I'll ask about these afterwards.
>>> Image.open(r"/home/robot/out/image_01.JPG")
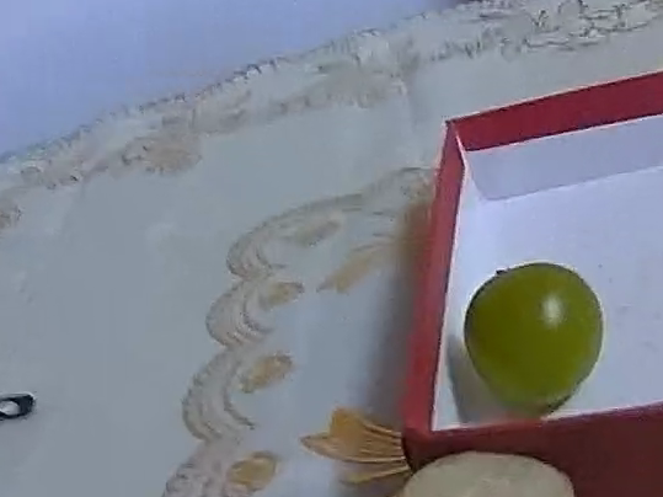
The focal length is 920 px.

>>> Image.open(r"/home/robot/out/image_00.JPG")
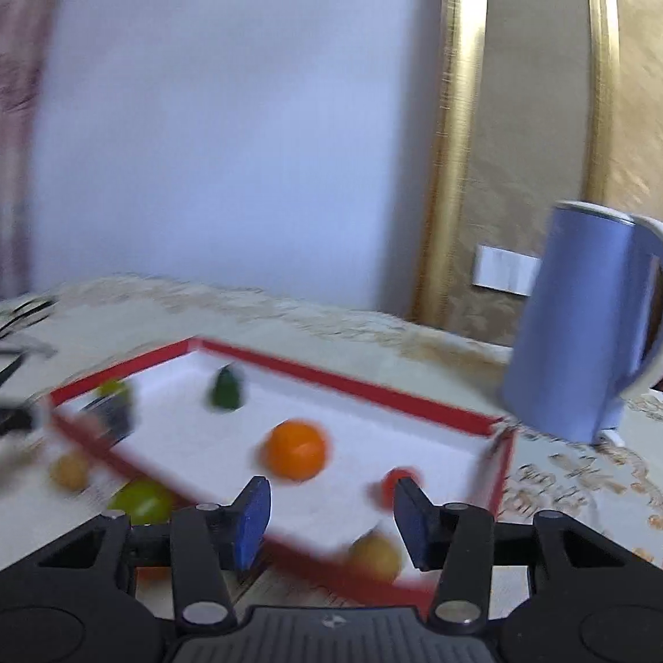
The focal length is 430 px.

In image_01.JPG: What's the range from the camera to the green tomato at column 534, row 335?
21.3 centimetres

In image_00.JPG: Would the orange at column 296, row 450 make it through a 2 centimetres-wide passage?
no

